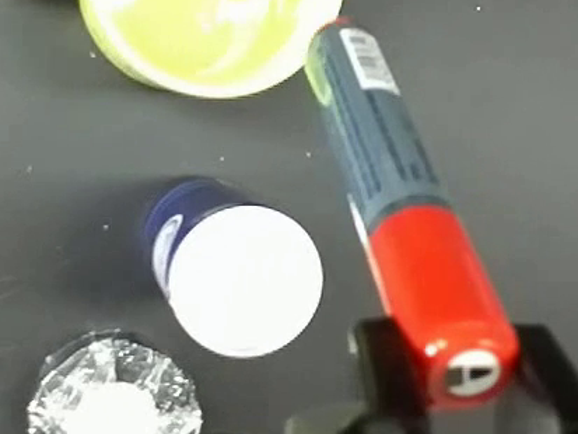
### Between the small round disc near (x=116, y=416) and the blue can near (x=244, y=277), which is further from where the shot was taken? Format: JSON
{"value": "small round disc"}

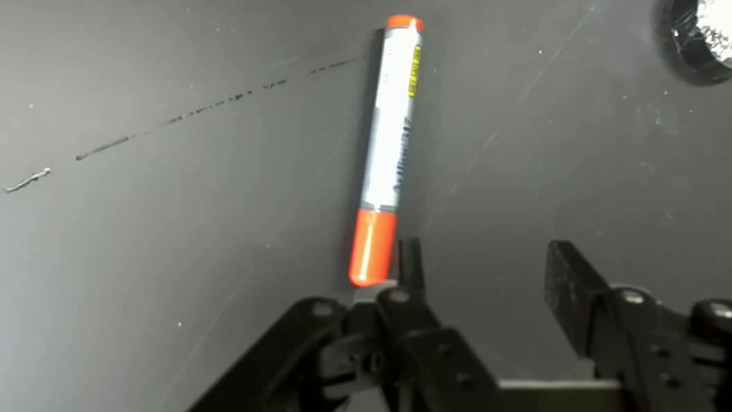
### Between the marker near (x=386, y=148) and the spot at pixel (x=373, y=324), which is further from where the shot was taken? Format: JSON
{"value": "marker near (x=386, y=148)"}

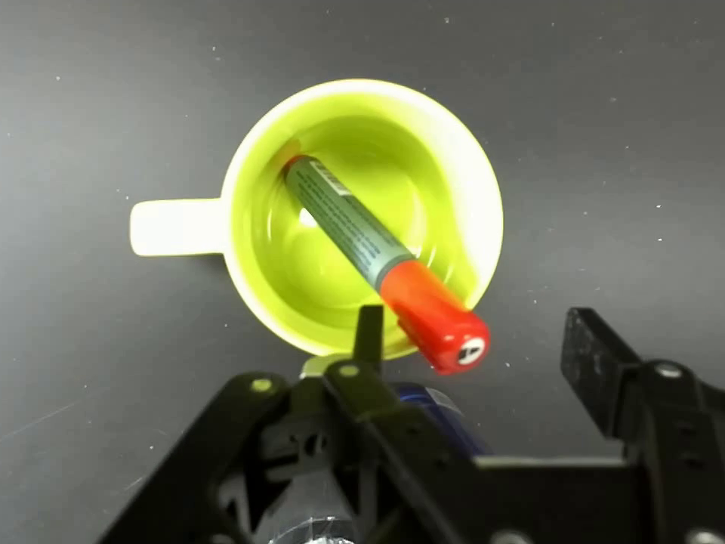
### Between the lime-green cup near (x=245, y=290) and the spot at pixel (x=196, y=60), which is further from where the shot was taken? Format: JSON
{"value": "spot at pixel (x=196, y=60)"}

